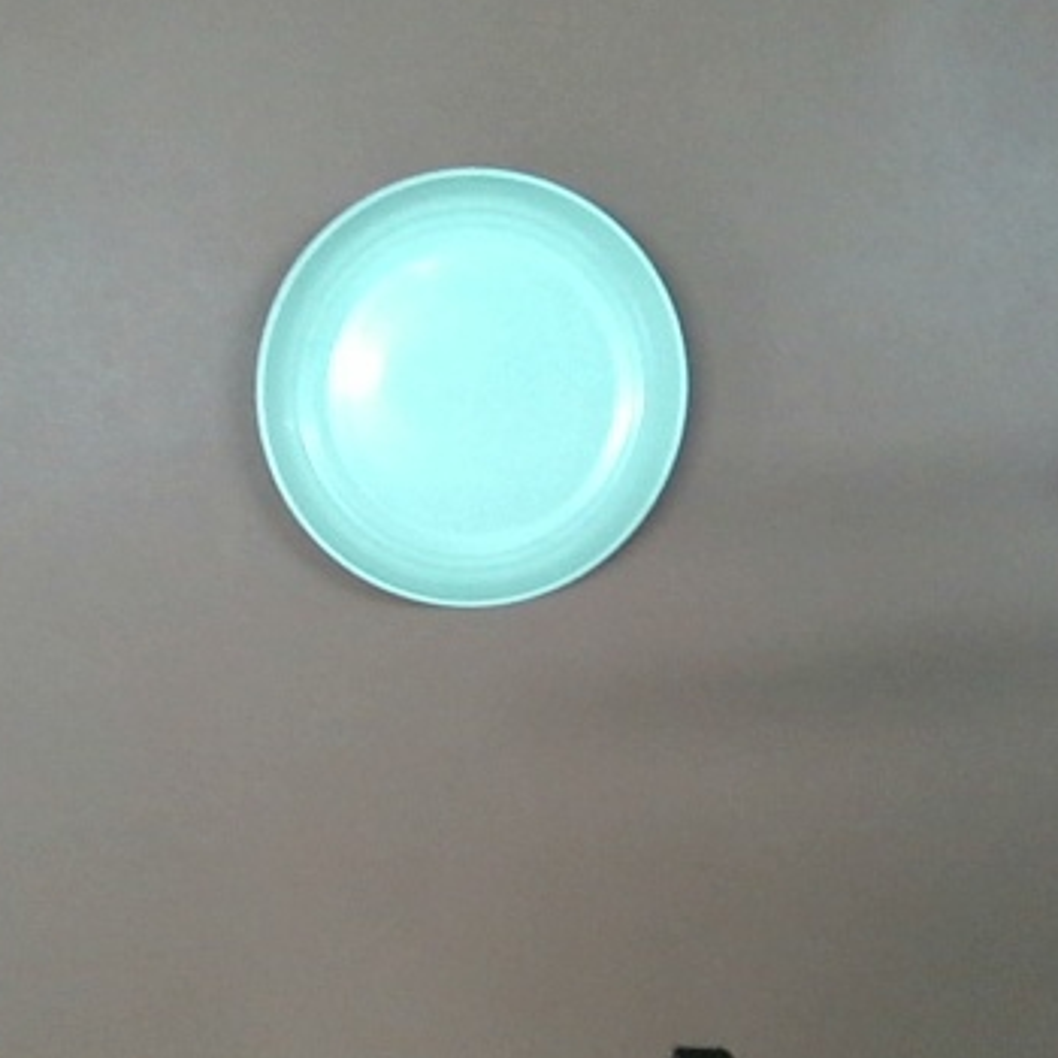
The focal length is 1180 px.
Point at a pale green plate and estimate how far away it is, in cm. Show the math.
Pixel: (473, 349)
Edge pixels: (471, 170), (471, 606)
Size in the image = 606 - 170 = 436 px
True size ≈ 19.9 cm
Depth = focal length × true size / size in the image = 1180 × 19.9 / 436 = 53.9 cm
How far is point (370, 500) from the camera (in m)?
0.575
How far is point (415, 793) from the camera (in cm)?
61.2
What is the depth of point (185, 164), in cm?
55.1
